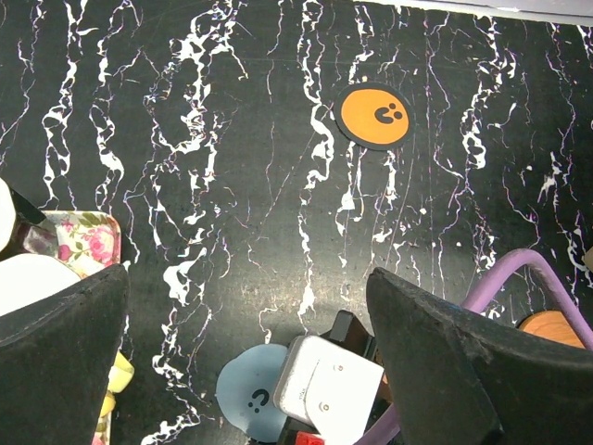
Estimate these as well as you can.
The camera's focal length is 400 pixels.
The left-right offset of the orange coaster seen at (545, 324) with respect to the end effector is 0.288 meters right.
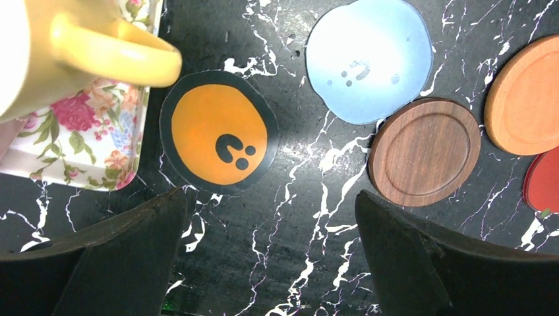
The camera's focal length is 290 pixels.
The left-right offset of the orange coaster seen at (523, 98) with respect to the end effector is 0.188 meters right.
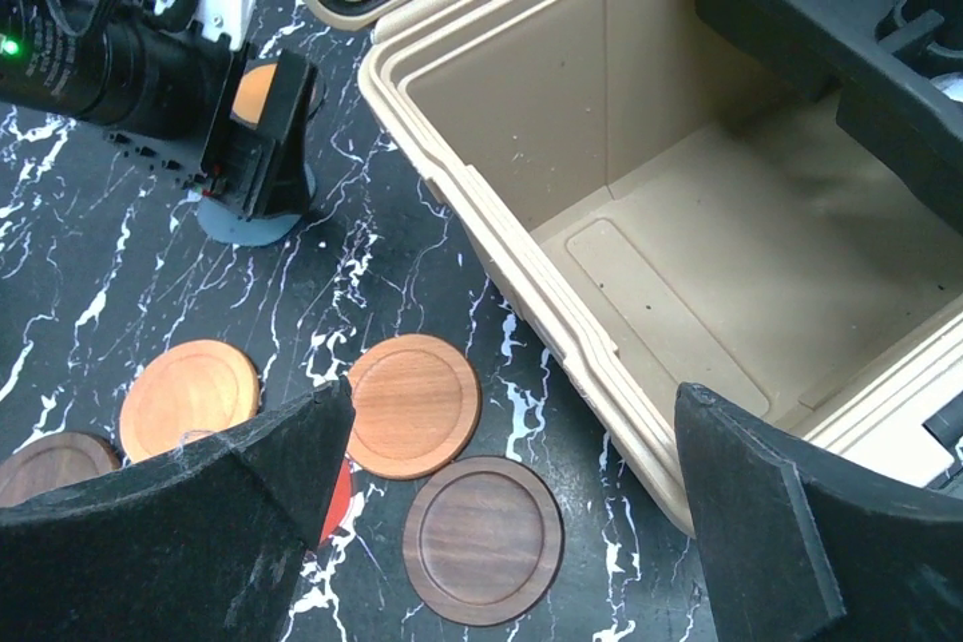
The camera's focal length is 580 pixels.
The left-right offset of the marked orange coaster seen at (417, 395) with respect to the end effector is 0.064 meters left.
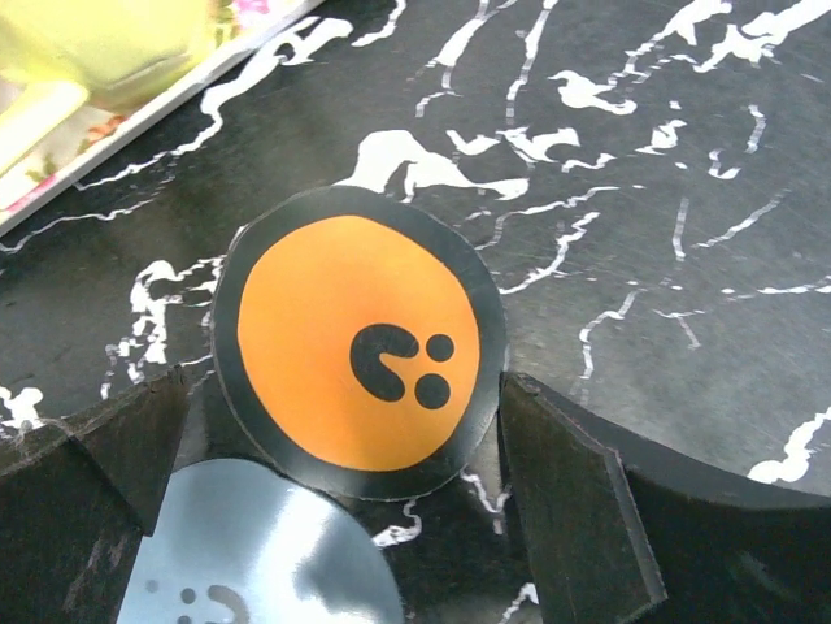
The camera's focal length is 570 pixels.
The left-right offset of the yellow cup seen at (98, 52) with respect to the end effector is 0.058 meters left.
